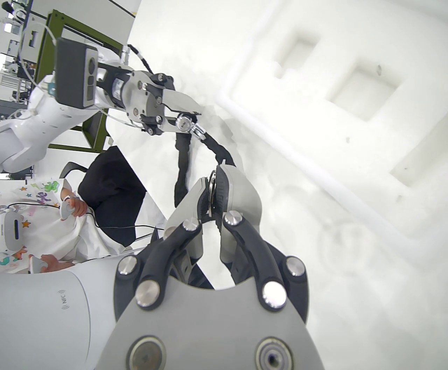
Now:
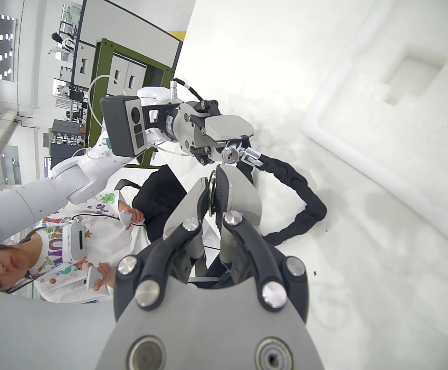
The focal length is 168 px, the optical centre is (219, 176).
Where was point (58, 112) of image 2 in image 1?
[3, 91]
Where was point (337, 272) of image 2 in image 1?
hidden
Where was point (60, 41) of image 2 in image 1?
[11, 11]
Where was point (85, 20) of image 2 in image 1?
out of view
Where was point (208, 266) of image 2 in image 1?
hidden
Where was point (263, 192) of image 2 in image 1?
[195, 164]
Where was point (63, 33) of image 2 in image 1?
[16, 3]
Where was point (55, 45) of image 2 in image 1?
[5, 15]
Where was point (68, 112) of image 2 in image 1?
[14, 92]
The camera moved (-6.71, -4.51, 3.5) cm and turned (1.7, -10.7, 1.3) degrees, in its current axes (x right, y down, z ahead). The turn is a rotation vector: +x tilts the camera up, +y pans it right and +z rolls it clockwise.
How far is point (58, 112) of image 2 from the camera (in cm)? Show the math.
Match in image 1: (3, 91)
Lens distortion: too large to triangulate
Estimated depth ≈ 452.7 cm
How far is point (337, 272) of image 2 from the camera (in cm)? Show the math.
Match in image 1: hidden, so can't triangulate
Estimated depth ≈ 22.5 cm
